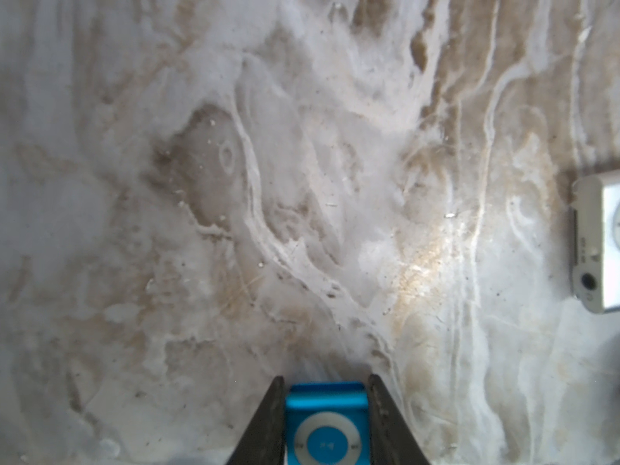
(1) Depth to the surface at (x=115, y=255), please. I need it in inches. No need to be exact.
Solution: 4
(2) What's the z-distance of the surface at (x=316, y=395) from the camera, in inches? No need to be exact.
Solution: 3
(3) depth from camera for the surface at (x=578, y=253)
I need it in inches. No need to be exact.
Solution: 3
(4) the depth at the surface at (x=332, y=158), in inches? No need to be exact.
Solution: 3
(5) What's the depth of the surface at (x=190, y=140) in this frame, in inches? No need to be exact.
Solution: 3
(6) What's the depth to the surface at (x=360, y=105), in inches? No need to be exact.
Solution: 3
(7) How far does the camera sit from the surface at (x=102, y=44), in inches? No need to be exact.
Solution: 3
